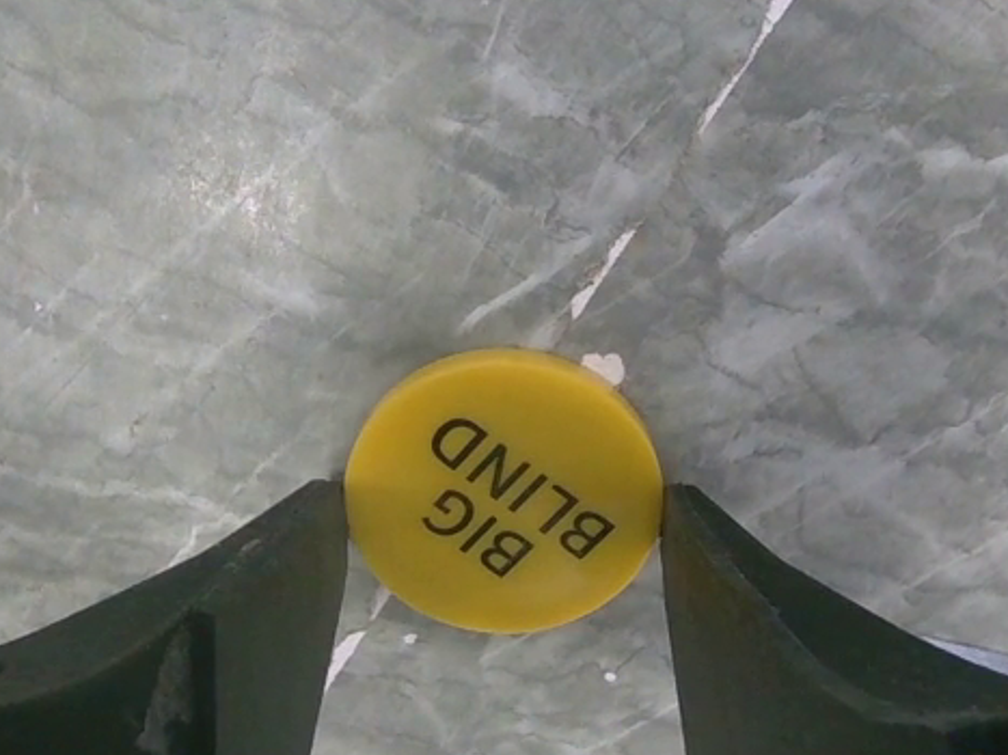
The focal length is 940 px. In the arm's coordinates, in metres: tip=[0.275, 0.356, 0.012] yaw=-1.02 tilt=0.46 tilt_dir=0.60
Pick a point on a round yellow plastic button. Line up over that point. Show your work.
Round yellow plastic button: pixel (501, 467)
Spot straight below the gripper: (498, 499)
Offset right in the image: about 0.001 m
Offset up in the image: about 0.009 m
Image right, in the arm's axes = (cos(yaw), sin(yaw)) = (cos(-1.02), sin(-1.02)) = (0.523, -0.852)
Image up, in the arm's axes = (-sin(yaw), cos(yaw)) = (0.852, 0.523)
Move = offset right * image right + offset up * image up = 0.001 * (0.523, -0.852) + 0.009 * (0.852, 0.523) = (0.008, 0.004) m
New position = tip + move = (0.275, 0.356) + (0.008, 0.004) = (0.283, 0.360) m
Length of the move = sqrt(0.008^2 + 0.004^2) = 0.009 m
Already lined up (within 0.02 m)? 0.009 < 0.02, so yes
